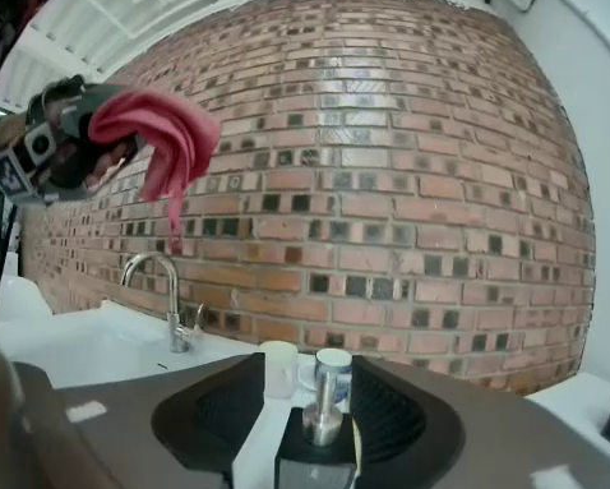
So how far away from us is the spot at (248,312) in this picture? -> about 18 inches
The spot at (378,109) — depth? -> about 18 inches
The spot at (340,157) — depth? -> about 18 inches
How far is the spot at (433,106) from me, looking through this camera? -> about 17 inches
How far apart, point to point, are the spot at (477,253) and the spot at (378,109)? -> about 18 inches
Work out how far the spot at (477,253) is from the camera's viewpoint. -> about 15 inches
